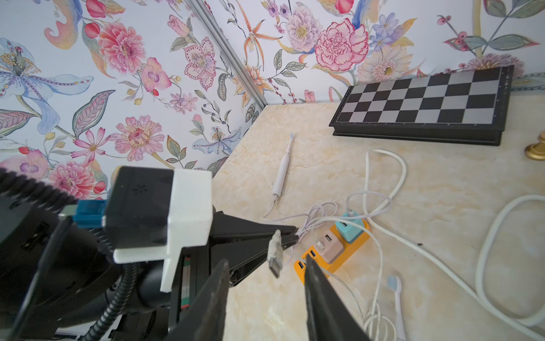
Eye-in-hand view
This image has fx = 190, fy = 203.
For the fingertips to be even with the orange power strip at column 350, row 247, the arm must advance 18.2 centimetres.
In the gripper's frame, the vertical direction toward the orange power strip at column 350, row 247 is down.
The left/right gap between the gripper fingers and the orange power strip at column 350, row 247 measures 15.1 centimetres right.
